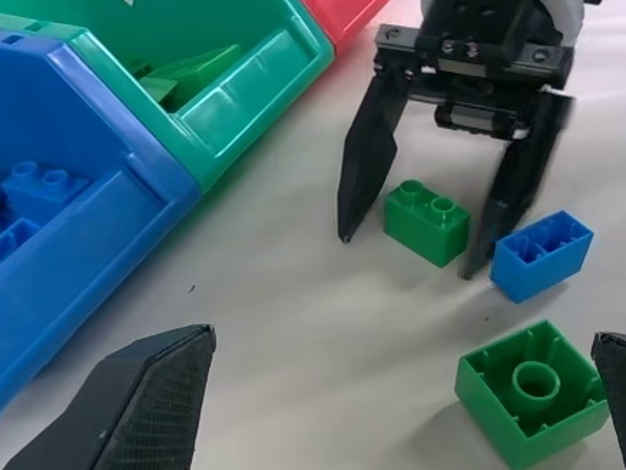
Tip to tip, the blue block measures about four centimetres.
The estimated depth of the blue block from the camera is twenty centimetres.
